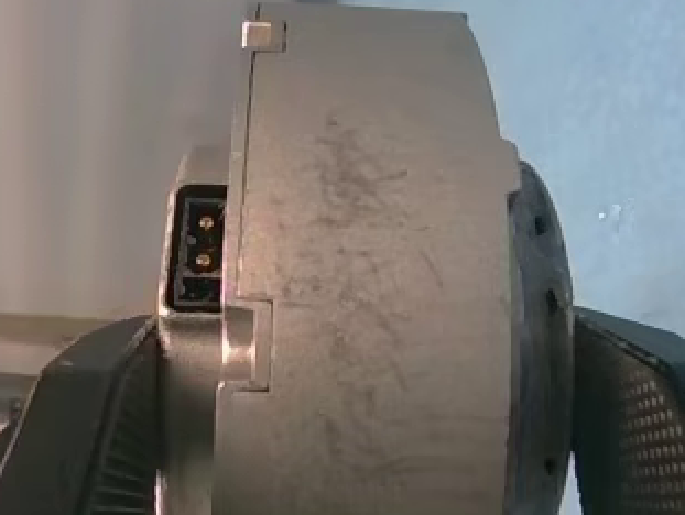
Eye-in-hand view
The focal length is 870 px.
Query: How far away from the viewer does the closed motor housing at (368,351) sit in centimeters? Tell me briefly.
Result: Maybe 8.3 cm.
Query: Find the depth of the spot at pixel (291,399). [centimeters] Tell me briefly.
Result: Estimated at 8.2 cm.
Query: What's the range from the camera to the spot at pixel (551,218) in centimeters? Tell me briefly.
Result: It's 10.1 cm away.
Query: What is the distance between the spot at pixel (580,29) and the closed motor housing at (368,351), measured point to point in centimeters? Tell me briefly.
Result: Roughly 23.7 cm.
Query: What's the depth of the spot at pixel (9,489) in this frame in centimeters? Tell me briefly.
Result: Roughly 6.7 cm.
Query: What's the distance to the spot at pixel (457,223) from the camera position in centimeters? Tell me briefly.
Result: I'd estimate 8.9 cm.
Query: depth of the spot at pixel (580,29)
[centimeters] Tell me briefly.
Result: Maybe 29.2 cm.
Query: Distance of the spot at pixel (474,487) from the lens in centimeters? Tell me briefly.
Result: Depth: 8.4 cm.
